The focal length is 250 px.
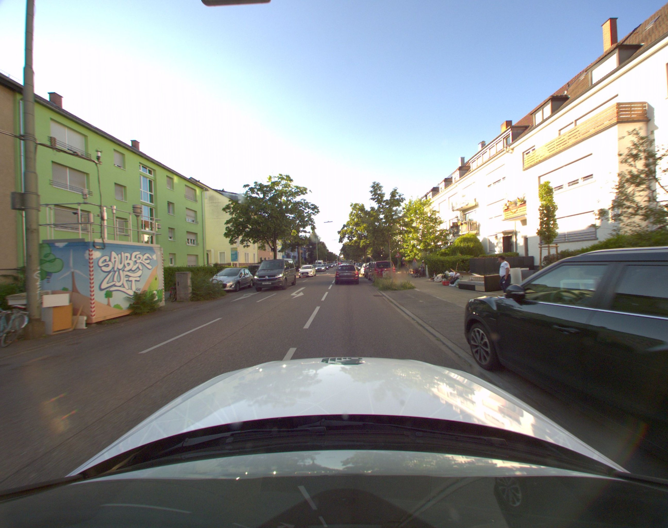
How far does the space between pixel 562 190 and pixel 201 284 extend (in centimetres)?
2069

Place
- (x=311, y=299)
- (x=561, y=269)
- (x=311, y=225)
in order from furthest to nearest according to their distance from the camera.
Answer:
(x=311, y=225) → (x=311, y=299) → (x=561, y=269)

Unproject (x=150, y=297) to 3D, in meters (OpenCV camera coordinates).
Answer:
(-6.64, 1.22, 8.81)

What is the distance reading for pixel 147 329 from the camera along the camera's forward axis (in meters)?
6.49

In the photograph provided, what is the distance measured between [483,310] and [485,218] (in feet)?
83.8

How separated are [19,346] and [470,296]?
9207mm

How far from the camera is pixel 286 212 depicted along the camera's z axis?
93.2 feet

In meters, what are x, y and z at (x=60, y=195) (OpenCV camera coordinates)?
(-18.23, -4.33, 16.37)

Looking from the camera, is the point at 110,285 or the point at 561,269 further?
the point at 110,285

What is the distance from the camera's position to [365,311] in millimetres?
8001

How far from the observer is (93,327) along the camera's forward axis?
6.97m

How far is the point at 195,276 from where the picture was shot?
12.1 meters

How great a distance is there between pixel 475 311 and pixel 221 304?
9.86 m

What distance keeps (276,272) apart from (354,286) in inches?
201

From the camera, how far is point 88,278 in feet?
22.8

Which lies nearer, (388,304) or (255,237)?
(388,304)

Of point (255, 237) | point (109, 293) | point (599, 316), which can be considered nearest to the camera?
point (599, 316)

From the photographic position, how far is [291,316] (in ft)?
23.5

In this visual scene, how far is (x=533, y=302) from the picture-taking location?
266 cm

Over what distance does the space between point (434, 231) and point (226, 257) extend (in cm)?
3251

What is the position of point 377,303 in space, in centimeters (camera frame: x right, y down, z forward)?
(146, 154, 945)

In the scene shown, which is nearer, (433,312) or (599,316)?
(599,316)

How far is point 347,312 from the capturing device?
774 cm
